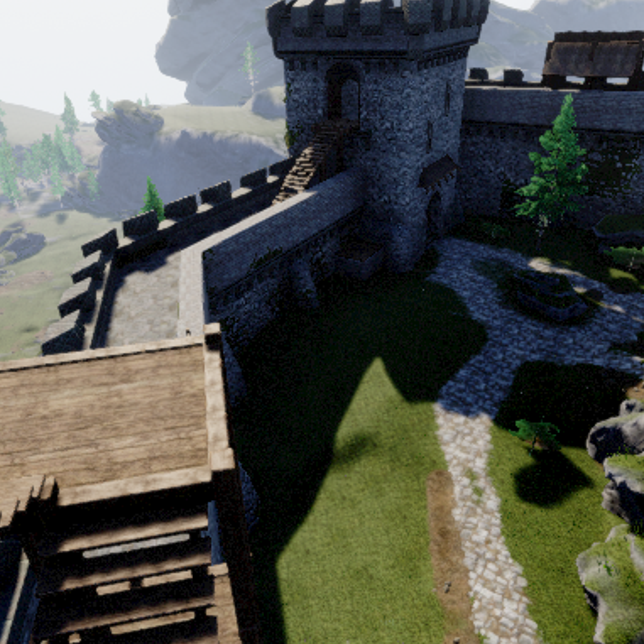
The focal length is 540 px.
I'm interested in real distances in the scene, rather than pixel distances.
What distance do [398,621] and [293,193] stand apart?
86.6 ft

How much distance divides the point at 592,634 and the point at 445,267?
84.4 ft

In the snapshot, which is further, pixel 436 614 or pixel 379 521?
pixel 379 521

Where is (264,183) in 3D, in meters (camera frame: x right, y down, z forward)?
(-3.85, -9.19, 35.15)

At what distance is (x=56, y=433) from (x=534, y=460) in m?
20.3

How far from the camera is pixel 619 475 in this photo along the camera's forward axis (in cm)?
1904

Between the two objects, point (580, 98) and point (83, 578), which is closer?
point (83, 578)

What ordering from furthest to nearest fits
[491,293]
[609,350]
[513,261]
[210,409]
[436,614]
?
1. [513,261]
2. [491,293]
3. [609,350]
4. [436,614]
5. [210,409]

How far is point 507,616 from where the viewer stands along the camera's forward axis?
17305 mm

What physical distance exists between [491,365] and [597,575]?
12079 mm

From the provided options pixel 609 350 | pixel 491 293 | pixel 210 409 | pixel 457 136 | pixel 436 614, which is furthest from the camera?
pixel 457 136

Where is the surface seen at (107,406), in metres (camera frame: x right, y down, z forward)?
(-3.01, 1.17, 7.45)

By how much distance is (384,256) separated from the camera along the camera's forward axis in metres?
39.2

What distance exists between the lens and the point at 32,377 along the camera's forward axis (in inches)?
317

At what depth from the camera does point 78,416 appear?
23.9ft

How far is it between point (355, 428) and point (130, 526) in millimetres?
20444

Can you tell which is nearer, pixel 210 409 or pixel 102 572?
pixel 102 572

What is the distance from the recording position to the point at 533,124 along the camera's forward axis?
4330 cm

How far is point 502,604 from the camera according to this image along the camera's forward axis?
1762 centimetres

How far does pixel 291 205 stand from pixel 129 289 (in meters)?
11.1

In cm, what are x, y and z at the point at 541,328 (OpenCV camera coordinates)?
(1219, 31, 3095)

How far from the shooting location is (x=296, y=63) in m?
36.8

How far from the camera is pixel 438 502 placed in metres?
21.7
